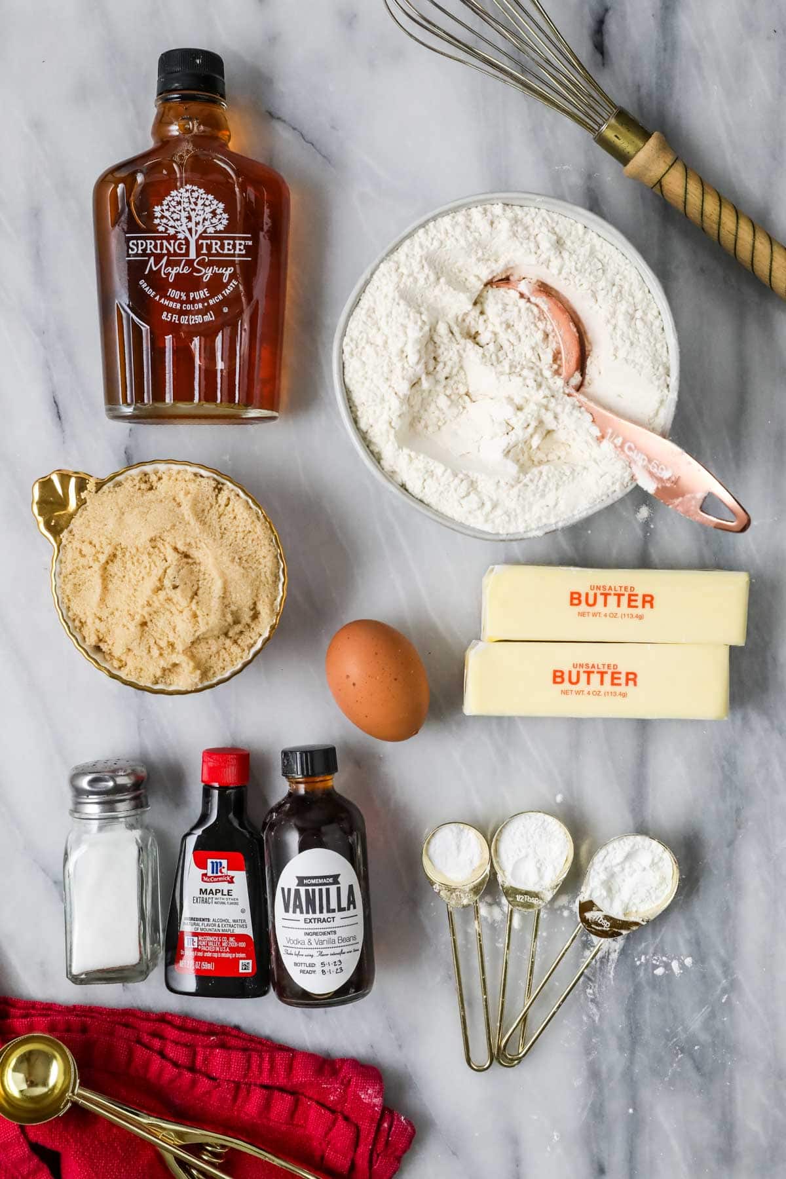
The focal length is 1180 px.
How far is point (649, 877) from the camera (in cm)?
56.5
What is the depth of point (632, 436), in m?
0.528
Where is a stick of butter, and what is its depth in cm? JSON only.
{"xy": [613, 605], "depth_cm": 54.7}
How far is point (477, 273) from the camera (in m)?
0.533
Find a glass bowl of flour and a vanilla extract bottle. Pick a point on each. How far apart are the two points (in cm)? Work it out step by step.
Glass bowl of flour: at (498, 367), depth ≈ 53.1 cm
Vanilla extract bottle: at (317, 887), depth ≈ 53.0 cm
Gap in the image plane ≈ 24.8 cm
Depth gap = 53.1 - 53.0 = 0.1 cm
Total distance = sqrt(gap in the image plane^2 + depth gap^2) = sqrt(24.8^2 + 0.1^2) = 24.8 cm
